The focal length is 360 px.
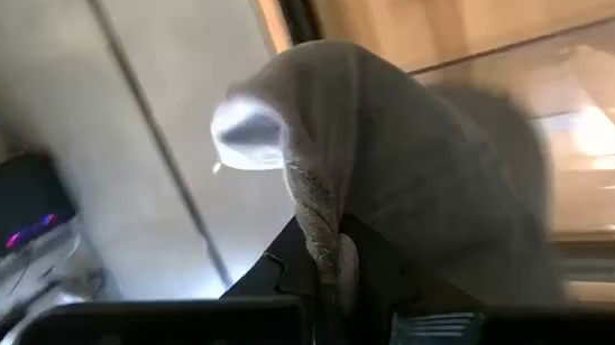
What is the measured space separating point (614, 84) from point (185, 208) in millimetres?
1924

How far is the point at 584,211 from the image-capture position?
251 mm

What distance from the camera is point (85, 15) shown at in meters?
1.59

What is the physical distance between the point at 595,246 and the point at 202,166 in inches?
63.85

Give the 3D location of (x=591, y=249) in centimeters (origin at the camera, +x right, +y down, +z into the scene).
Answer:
(20.1, 5.4, 25.8)

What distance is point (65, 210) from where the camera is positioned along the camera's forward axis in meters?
2.41

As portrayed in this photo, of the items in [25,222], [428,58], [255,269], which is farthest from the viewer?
[25,222]

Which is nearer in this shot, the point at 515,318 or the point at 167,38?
the point at 515,318

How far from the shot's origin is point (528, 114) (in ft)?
0.78

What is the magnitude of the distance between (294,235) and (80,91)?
2.18 meters

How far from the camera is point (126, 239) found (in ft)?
7.72

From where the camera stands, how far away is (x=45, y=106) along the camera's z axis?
2069 millimetres

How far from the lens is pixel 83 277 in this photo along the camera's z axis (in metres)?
2.88

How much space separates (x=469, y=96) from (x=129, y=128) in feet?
6.19

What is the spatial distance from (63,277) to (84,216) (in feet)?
2.32

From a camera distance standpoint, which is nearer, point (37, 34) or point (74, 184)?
point (37, 34)

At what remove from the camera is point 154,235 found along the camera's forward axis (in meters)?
2.19

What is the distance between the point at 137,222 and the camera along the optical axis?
86.62 inches

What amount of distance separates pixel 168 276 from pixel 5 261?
1.05 m

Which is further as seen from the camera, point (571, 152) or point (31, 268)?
point (31, 268)

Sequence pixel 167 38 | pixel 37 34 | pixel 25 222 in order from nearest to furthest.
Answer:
pixel 167 38
pixel 37 34
pixel 25 222

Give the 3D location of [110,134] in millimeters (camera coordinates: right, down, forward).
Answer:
(-1057, -202, 1922)

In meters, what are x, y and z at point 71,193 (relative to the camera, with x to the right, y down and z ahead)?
(-1.587, 0.139, 2.400)
